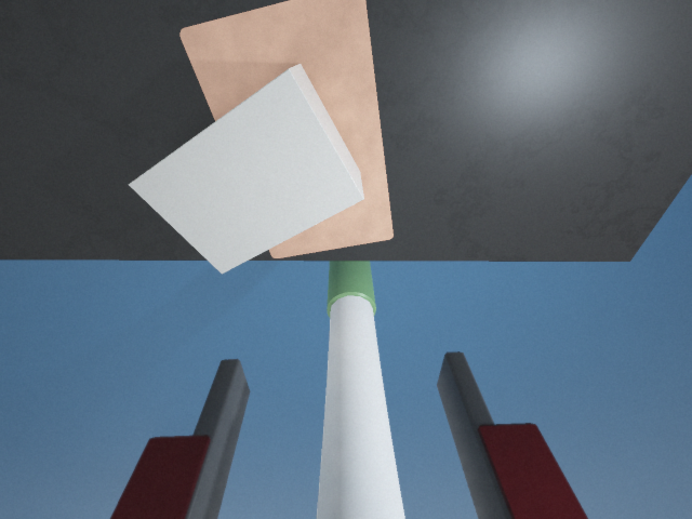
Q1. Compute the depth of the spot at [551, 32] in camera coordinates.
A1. 324 mm

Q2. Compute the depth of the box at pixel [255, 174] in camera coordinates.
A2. 317 mm

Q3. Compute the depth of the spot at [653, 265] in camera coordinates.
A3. 1278 mm

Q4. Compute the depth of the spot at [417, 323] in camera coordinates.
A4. 1473 mm

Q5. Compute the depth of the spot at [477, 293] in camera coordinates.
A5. 1360 mm

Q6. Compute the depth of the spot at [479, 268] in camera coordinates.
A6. 1276 mm

